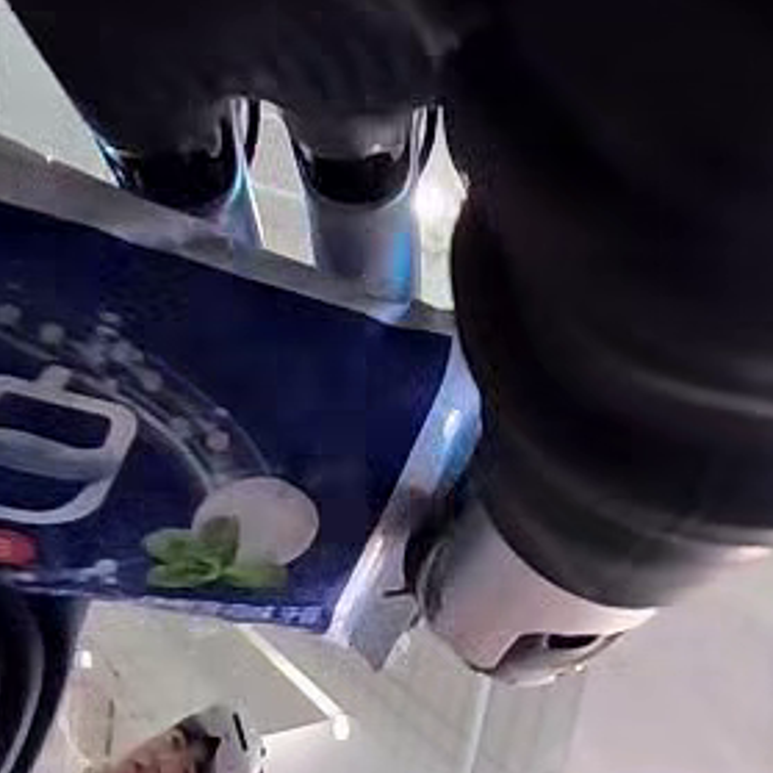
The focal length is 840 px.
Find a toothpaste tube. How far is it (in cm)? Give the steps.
Pixel: (87, 400)
Edges: (30, 589), (161, 209)
Size in the image = √((161 - 30)² + (589 - 209)²) = 402 px
Real size ≈ 5.0 cm
Depth = focal length × real size / size in the image = 840 × 5.0 / 402 = 10.4 cm
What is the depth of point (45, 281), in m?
0.096
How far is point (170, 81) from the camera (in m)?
0.071
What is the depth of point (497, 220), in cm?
5.9
